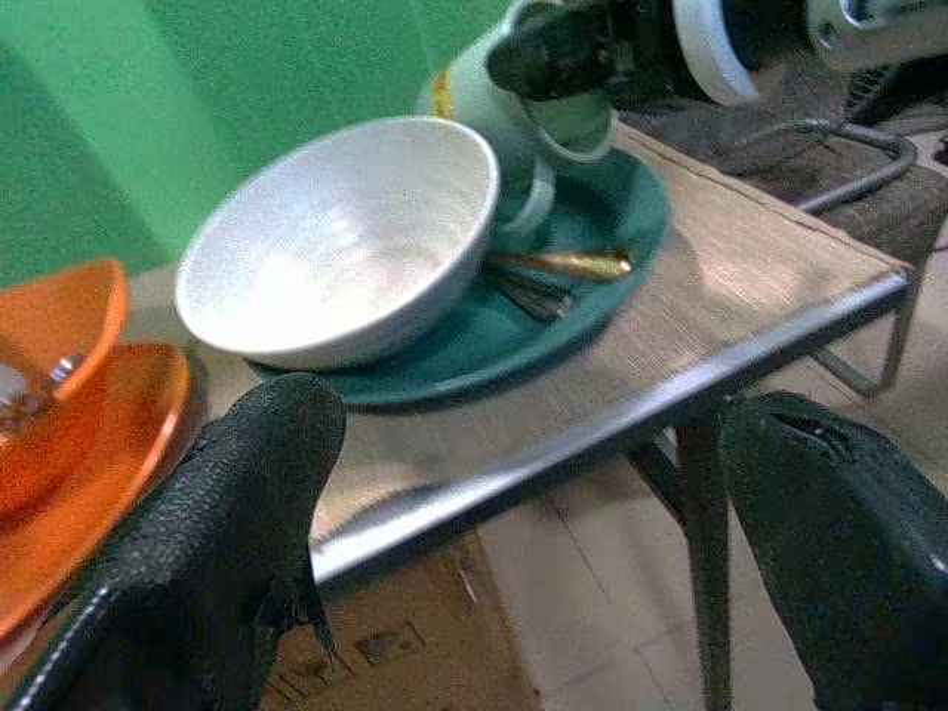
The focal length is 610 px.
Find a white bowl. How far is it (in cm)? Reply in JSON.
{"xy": [342, 245], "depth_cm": 32.1}
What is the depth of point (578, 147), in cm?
27.8
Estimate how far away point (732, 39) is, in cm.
18.3
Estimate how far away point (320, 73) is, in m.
0.42
